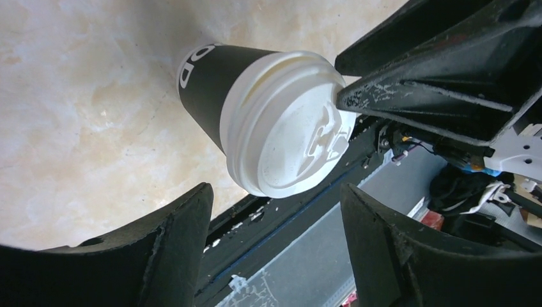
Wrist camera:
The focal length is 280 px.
The spot at (33, 205) vs the spot at (240, 162): how much deeper into the scene is the first? (Unit: centimetres)
=> 5 cm
I'd like the distance from the camera to the cup at (211, 79). (Unit: centimetres)
=> 17 cm
I want the depth gap: how far behind the spot at (54, 52) is the spot at (401, 190)? (Unit: centimetres)
=> 52 cm
